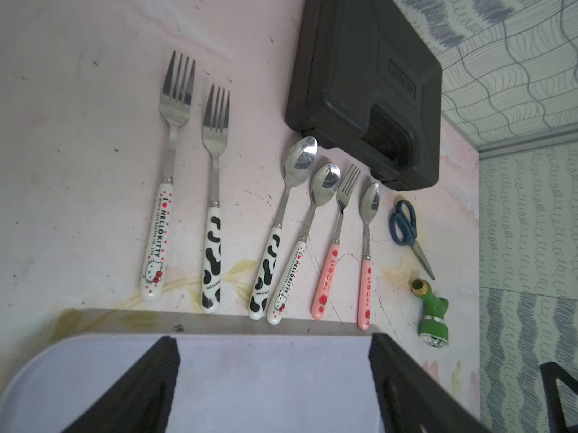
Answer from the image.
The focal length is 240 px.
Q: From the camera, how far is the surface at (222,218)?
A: 22.0 centimetres
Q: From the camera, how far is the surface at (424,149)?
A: 32.6 centimetres
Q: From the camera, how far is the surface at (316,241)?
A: 28.8 centimetres
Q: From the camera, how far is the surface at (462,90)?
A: 48.3 centimetres
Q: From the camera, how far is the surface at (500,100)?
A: 50.0 centimetres
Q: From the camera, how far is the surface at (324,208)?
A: 30.0 centimetres
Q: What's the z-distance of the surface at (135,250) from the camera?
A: 17.8 centimetres
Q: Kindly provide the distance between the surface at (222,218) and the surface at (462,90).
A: 52.6 centimetres
